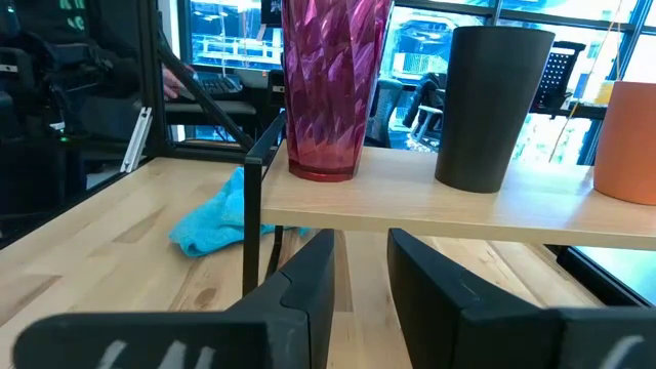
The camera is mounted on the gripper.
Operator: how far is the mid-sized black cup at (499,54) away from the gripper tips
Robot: ~204 mm.
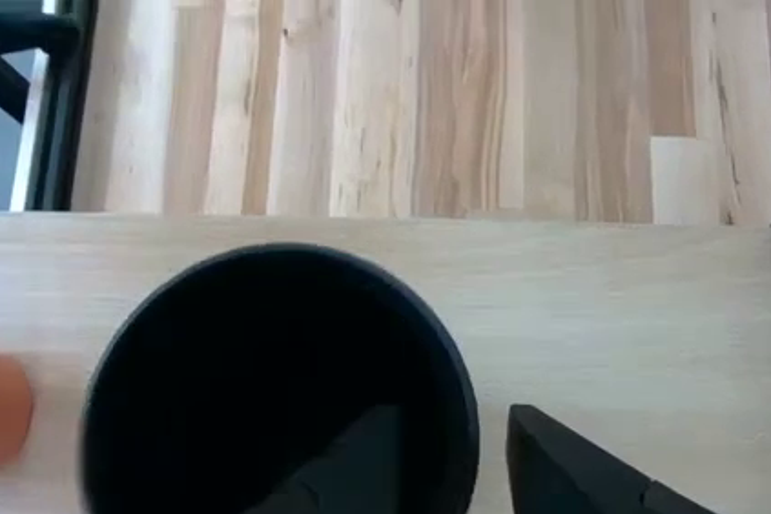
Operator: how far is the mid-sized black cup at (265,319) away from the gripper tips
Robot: ~58 mm.
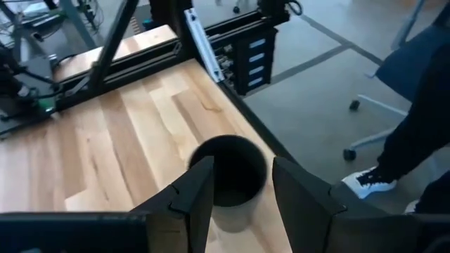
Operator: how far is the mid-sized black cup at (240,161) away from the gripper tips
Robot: ~150 mm.
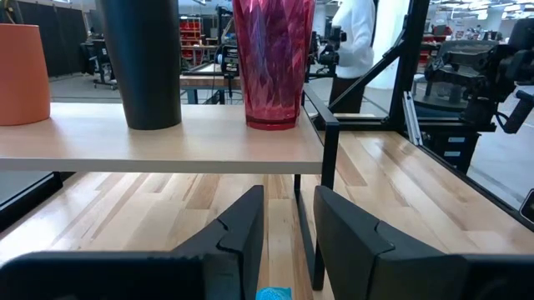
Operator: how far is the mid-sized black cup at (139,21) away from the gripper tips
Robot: ~230 mm.
